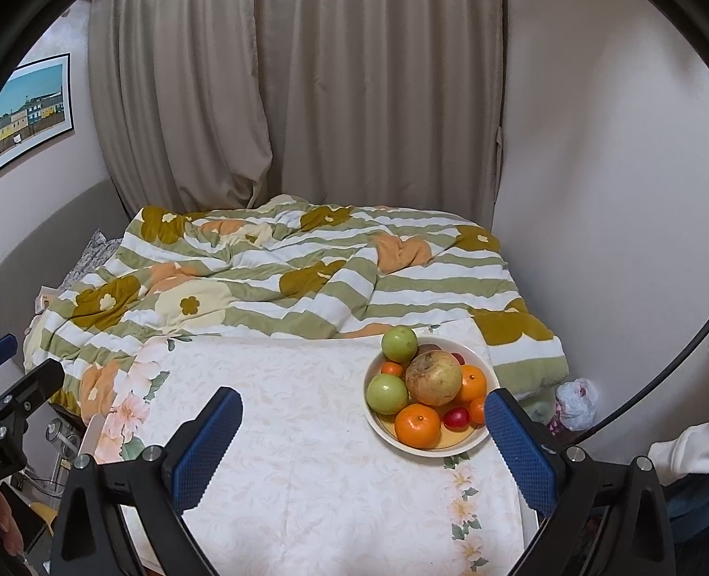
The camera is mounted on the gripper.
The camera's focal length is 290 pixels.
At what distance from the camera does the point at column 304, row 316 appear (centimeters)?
69.9

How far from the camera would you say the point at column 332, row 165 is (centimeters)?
139.1

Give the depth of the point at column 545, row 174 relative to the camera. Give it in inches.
33.1

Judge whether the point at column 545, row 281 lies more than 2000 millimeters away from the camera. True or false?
false

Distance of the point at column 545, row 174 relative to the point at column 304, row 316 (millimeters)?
970

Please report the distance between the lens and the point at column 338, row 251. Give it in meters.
1.020

